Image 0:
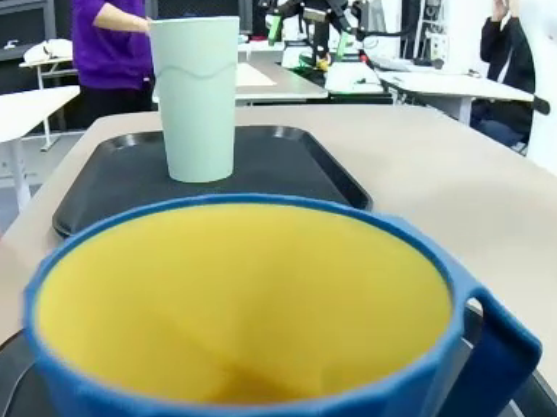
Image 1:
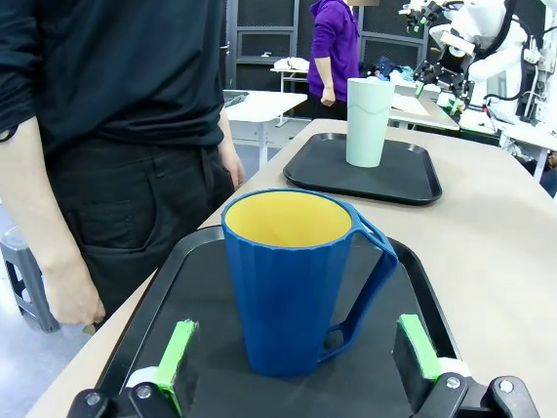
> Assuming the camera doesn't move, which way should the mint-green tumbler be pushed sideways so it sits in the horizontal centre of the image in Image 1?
left
